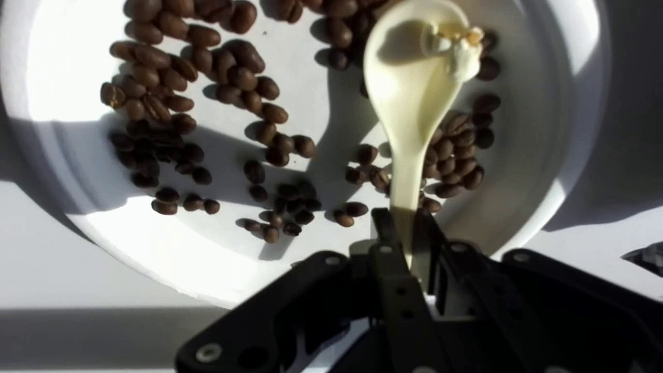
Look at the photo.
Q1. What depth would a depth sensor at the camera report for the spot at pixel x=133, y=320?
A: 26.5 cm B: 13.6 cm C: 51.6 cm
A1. A

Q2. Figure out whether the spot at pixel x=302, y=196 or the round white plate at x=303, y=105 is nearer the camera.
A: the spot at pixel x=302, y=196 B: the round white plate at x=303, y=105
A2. B

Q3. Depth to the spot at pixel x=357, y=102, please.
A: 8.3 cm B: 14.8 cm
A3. B

